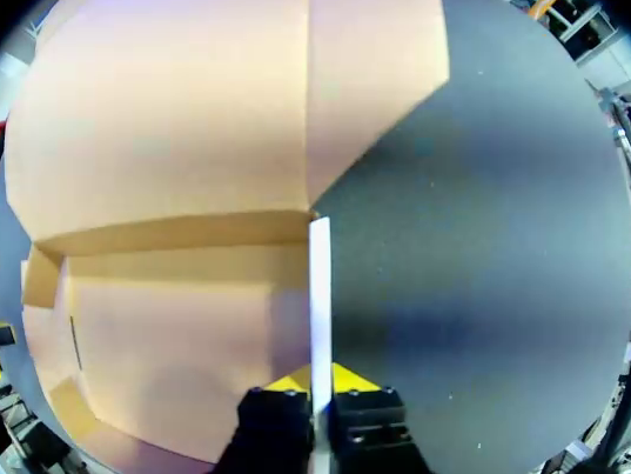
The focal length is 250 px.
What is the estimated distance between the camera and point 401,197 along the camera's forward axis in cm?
11.9

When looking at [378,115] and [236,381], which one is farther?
[378,115]

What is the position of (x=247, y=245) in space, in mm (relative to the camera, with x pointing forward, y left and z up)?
(115, 33, -4)

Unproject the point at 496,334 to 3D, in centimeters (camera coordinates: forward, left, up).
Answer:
(10.8, -10.8, -5.4)

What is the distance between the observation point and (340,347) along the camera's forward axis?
0.359 ft

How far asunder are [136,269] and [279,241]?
0.290ft

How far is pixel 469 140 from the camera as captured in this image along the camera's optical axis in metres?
0.124

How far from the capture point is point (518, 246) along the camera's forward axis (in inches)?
4.52

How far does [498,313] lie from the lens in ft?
0.361

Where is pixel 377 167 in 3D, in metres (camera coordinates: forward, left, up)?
(0.121, -0.032, 0.036)

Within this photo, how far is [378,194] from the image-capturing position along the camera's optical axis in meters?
0.119

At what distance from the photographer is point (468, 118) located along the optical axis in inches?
4.97

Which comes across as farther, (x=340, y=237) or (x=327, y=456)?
(x=340, y=237)

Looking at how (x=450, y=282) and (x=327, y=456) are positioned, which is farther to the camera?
(x=450, y=282)

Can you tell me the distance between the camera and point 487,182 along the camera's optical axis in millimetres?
120

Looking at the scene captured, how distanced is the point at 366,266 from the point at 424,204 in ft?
0.149

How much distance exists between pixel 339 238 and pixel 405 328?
56mm

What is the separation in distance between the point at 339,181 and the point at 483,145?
101 mm

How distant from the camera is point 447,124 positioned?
0.411 ft

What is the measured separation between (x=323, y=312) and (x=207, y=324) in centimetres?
6.6

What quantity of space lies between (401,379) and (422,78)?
0.186 m
